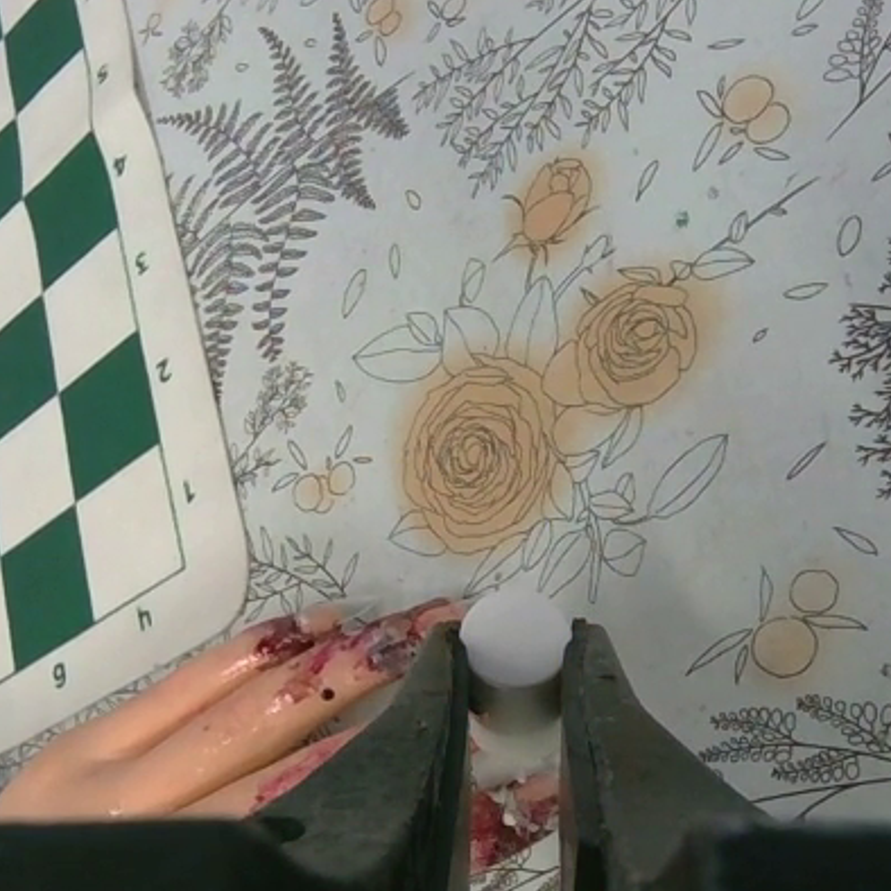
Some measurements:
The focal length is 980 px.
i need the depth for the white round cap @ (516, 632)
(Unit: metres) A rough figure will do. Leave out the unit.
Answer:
0.14
